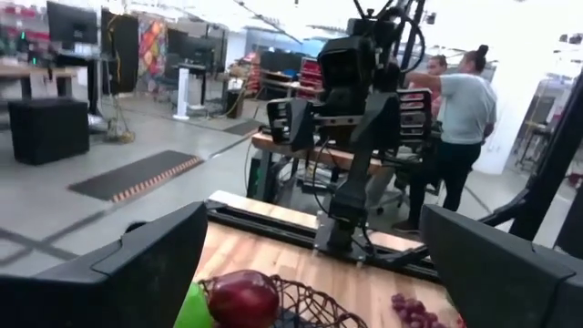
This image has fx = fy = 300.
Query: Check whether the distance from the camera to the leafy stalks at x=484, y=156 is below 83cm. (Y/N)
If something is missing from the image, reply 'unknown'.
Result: unknown
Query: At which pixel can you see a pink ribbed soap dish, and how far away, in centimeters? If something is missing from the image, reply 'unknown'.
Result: unknown
Query: Can you tell me whether the surface at x=414, y=142 or the surface at x=86, y=66 is closer to the camera? Tell me briefly.
Result: The surface at x=414, y=142 sits closer.
Query: the depth at the red fruit at x=241, y=298? (Unit: centimeters) Tell me briefly. If something is missing from the image, reply 'unknown'.
Result: Depth: 35.0cm.
